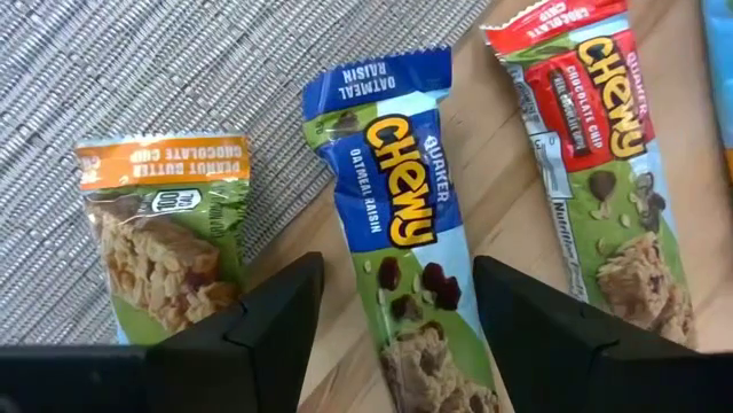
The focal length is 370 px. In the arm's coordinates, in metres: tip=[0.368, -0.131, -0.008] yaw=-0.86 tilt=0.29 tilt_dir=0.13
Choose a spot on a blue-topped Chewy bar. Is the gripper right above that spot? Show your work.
Blue-topped Chewy bar: pixel (389, 207)
Going straight down, the gripper lands at: (403, 275)
Offset right in the picture ~ -0.009 m
Offset up in the picture ~ 0.022 m
Picture right, in the arm's axes = (cos(yaw), sin(yaw)) = (cos(-0.86), sin(-0.86)) = (0.652, -0.758)
Picture up, in the arm's axes = (-sin(yaw), cos(yaw)) = (0.758, 0.652)
Move = offset right * picture right + offset up * picture up = -0.009 * (0.652, -0.758) + 0.022 * (0.758, 0.652) = (0.011, 0.021) m
New position = tip + move = (0.368, -0.131) + (0.011, 0.021) = (0.379, -0.110) m
Length of the move = sqrt(0.011**2 + 0.021**2) = 0.024 m
Lined up (within 0.02 m)? 0.024 >= 0.02, so no
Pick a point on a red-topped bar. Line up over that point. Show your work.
Red-topped bar: pixel (596, 150)
Going straight down, the gripper lands at: (403, 275)
Offset right in the picture ~ 0.045 m
Offset up in the picture ~ 0.035 m
Picture right, in the arm's axes = (cos(yaw), sin(yaw)) = (cos(-0.86), sin(-0.86)) = (0.652, -0.758)
Picture up, in the arm's axes = (-sin(yaw), cos(yaw)) = (0.758, 0.652)
Move = offset right * picture right + offset up * picture up = 0.045 * (0.652, -0.758) + 0.035 * (0.758, 0.652) = (0.056, -0.011) m
New position = tip + move = (0.368, -0.131) + (0.056, -0.011) = (0.424, -0.142) m
Length of the move = sqrt(0.056**2 + (-0.011)**2) = 0.057 m
Already lined up (within 0.02 m)? 0.057 >= 0.02, so no
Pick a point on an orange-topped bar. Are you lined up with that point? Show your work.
Orange-topped bar: pixel (166, 231)
Going straight down, the gripper lands at: (403, 275)
Offset right in the picture ~ -0.055 m
Offset up in the picture ~ 0.019 m
Picture right, in the arm's axes = (cos(yaw), sin(yaw)) = (cos(-0.86), sin(-0.86)) = (0.652, -0.758)
Picture up, in the arm's axes = (-sin(yaw), cos(yaw)) = (0.758, 0.652)
Move = offset right * picture right + offset up * picture up = -0.055 * (0.652, -0.758) + 0.019 * (0.758, 0.652) = (-0.021, 0.054) m
New position = tip + move = (0.368, -0.131) + (-0.021, 0.054) = (0.347, -0.077) m
Length of the move = sqrt((-0.021)**2 + 0.054**2) = 0.058 m
Lined up (within 0.02 m)? 0.058 >= 0.02, so no
